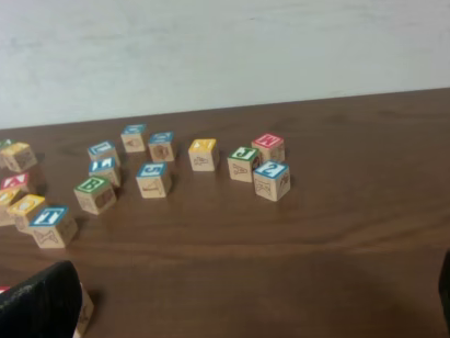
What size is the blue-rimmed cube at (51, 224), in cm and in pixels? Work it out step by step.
True span: about 4.3 cm
Edges: (44, 209), (62, 247)
Span in pixels = sqrt((62 - 44)^2 + (247 - 209)^2) = 42 px
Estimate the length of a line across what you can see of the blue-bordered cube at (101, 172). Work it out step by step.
True span: about 3.5 cm
Edges: (89, 172), (119, 172)
Span in pixels = 119 - 89 = 30 px
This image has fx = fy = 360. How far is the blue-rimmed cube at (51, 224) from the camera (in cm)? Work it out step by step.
Distance = focal length * true span / span in pixels = 360 * 4.3 / 42 = 36.9 cm
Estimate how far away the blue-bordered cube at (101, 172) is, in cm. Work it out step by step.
Distance = focal length * true span / span in pixels = 360 * 3.5 / 30 = 42.0 cm
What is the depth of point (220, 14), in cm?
55.1
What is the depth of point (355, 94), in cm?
61.4
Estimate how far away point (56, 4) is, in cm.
54.6
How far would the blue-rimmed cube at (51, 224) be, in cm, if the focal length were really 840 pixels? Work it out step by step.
Distance = focal length * true span / span in pixels = 840 * 4.3 / 42 = 86.0 cm
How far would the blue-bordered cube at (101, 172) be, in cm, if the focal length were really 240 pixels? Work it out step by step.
Distance = focal length * true span / span in pixels = 240 * 3.5 / 30 = 28.0 cm
